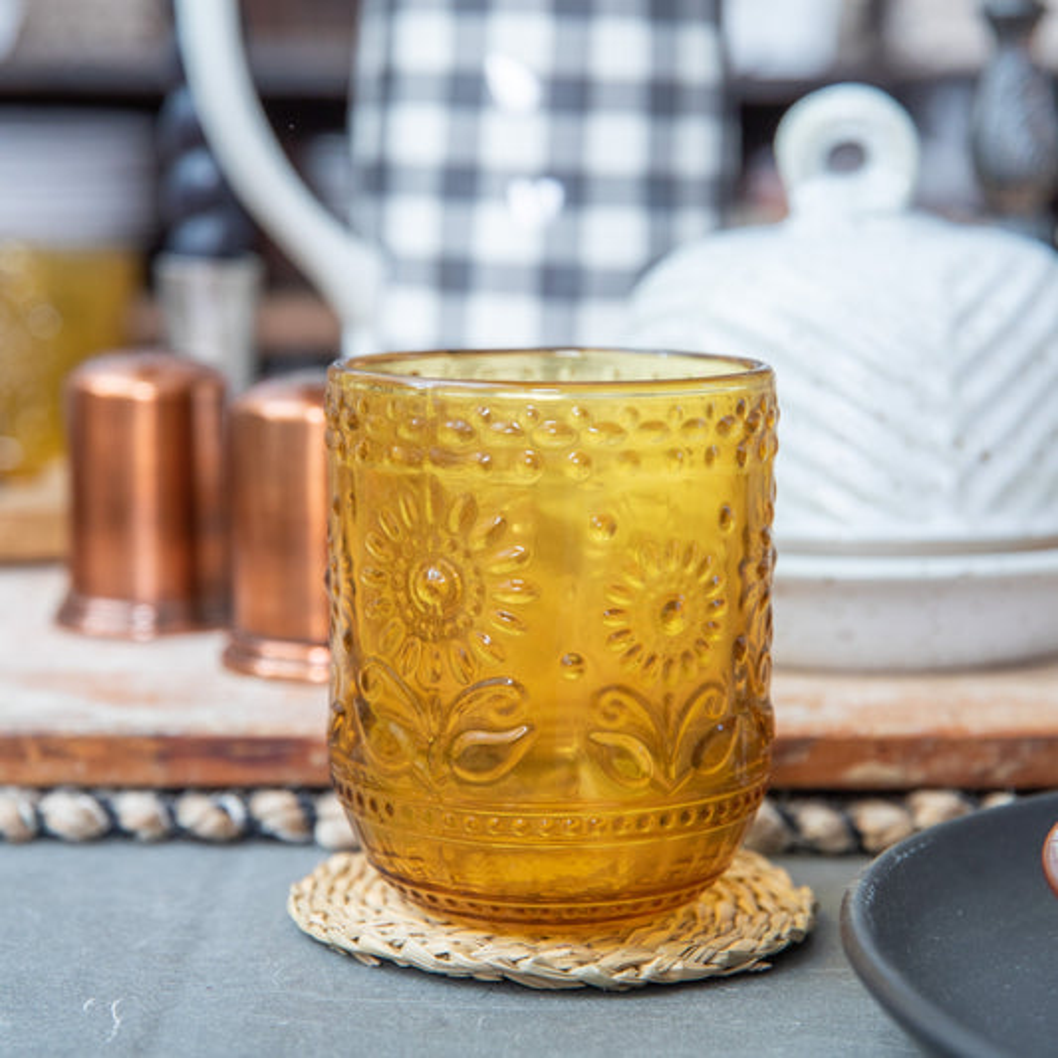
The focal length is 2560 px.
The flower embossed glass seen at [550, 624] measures three inches across.
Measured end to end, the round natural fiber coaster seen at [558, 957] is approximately four inches.
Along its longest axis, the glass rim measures three inches.
